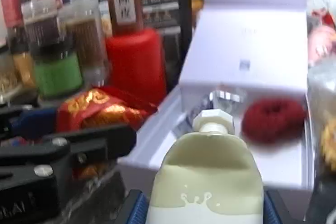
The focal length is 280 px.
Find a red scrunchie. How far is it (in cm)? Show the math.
Location: (273, 118)
Endpoints: (241, 121), (305, 121)
Apparent size = 305 - 241 = 64 px
True size ≈ 9.4 cm
Depth = focal length × true size / apparent size = 280 × 9.4 / 64 = 41.1 cm
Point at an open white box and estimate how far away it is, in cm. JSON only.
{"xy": [248, 38], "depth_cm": 51.0}
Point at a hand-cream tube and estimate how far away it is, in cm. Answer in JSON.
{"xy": [201, 221], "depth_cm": 10.6}
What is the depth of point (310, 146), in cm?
32.9
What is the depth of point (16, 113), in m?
0.144
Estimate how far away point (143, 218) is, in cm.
10.8
